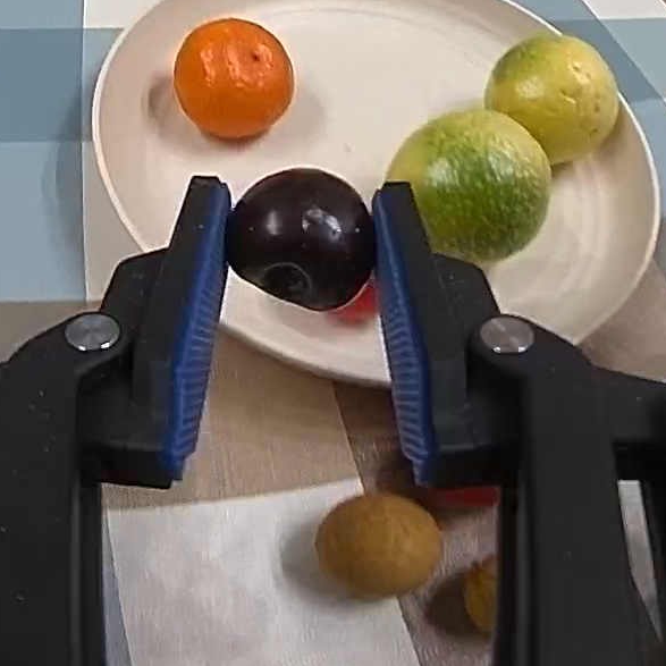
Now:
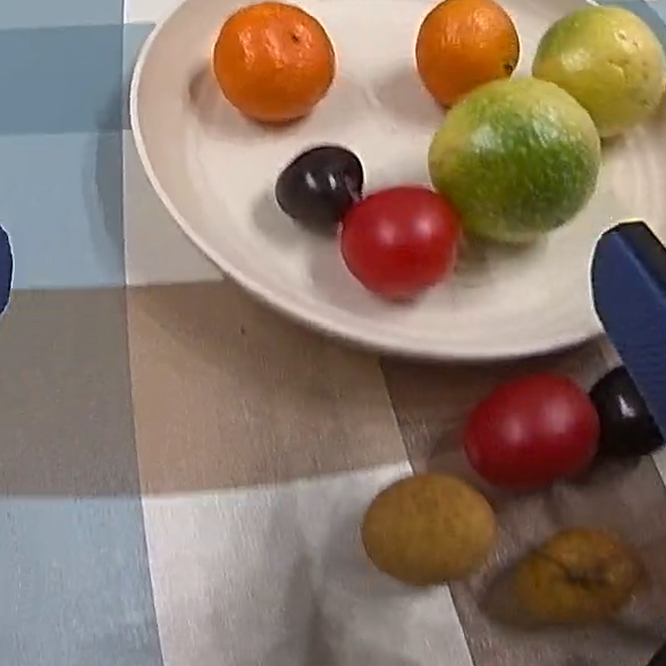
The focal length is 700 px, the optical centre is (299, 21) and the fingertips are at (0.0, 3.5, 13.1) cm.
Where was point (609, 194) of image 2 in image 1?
[559, 222]
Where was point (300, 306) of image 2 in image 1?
[254, 330]
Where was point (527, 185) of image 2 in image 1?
[481, 218]
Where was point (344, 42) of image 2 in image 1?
[303, 59]
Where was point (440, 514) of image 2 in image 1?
[389, 530]
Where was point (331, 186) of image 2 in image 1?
[288, 210]
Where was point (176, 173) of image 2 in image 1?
[135, 188]
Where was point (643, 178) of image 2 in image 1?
[592, 206]
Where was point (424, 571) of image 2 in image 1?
[374, 582]
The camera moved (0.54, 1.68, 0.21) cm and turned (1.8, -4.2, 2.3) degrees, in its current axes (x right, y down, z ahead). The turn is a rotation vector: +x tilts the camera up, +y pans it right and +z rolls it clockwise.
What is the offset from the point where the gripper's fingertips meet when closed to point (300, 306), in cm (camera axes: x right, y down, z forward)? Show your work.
Same point in image 1: (254, 330)
Lens distortion: too large to triangulate
Depth: about 18.5 cm
Right of the camera: about 0.0 cm
Down from the camera: about 8.0 cm
Offset = (right, down, depth) - fingertips = (0.0, 8.0, 18.5) - (0.0, 3.5, 13.1) = (0.0, 4.5, 5.4) cm
Would the fingertips close on that exact spot? no
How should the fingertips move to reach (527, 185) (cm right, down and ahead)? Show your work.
Same point in image 1: (481, 218)
Lens distortion: large, but it mostly cancels out here
Without the rotation = (481, 218) rotated by (-1.8, 4.2, -2.3) degrees = (547, 238)
Disparity in y = 238 - 185 = 53 px
Pixels from centre = 238 - 21 = 217 px
Depth = (focal length * move down - pixels from centre * move ahead) / disparity = (700 * 1.68 - 217 * 0.21) / 53 = (1176 - 45.57) / 53 = 1130.43 / 53 = 21.3 cm
Right of the camera: about 7.3 cm
Down from the camera: about 5.3 cm
Offset = (right, down, depth) - fingertips = (7.3, 5.3, 21.3) - (0.0, 3.5, 13.1) = (7.3, 1.8, 8.2) cm
Would the fingertips close on that exact spot? no
